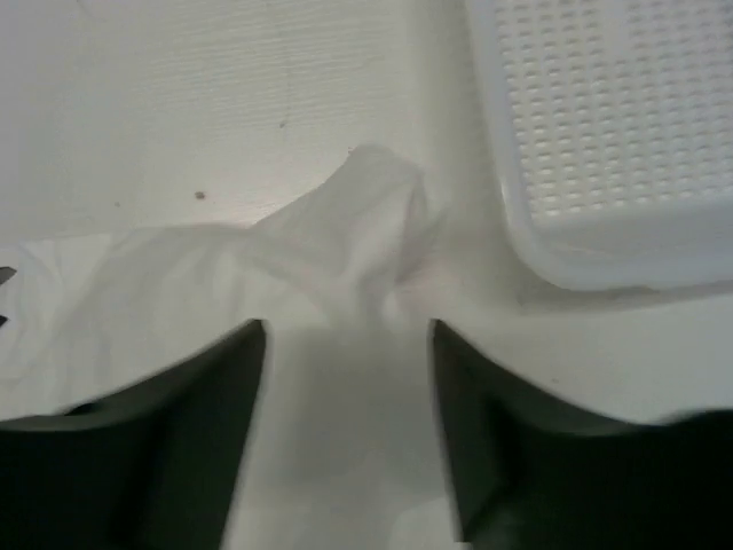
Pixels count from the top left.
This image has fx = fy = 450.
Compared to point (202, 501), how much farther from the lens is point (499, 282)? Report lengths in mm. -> 209 mm
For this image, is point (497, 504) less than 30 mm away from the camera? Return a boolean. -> false
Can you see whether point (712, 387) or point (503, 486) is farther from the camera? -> point (712, 387)
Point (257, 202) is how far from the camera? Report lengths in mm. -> 299 mm
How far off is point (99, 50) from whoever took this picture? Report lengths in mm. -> 302 mm
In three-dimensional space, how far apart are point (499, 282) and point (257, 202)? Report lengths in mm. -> 171 mm
